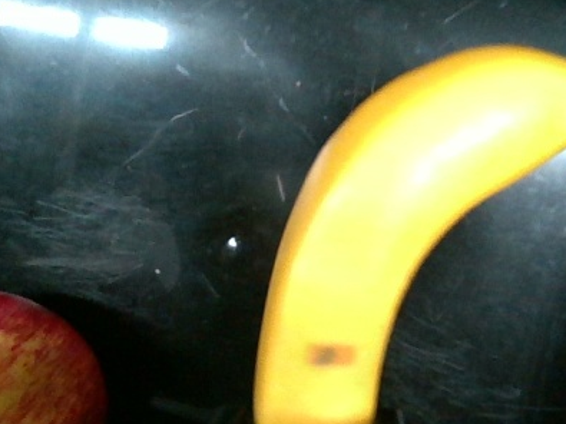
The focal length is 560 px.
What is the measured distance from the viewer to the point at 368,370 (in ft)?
0.425

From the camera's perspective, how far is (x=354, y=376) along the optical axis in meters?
0.129

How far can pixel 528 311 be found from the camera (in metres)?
0.162

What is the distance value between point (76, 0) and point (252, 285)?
0.097 metres

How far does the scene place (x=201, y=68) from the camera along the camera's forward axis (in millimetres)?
168

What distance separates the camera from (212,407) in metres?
0.179

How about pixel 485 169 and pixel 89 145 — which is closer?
pixel 485 169

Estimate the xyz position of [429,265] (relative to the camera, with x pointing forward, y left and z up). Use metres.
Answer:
(0.165, -0.045, -0.016)

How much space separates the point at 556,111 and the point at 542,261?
5.6cm

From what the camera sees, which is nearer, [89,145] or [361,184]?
[361,184]

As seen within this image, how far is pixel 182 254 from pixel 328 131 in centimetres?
5.8

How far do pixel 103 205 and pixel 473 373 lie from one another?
0.413 ft

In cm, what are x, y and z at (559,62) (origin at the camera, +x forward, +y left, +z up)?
(12.6, -6.5, 3.5)

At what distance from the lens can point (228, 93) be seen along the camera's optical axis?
0.549ft

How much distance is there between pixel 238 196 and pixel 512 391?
0.105m

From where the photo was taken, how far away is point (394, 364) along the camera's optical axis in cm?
17.0

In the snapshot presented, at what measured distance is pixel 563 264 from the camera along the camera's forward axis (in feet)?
0.523

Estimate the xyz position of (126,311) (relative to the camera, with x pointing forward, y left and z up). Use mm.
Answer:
(179, 49, -32)

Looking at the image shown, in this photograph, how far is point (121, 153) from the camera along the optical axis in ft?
0.570

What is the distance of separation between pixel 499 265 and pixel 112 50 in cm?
13.1

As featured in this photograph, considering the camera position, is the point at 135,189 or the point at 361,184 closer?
the point at 361,184
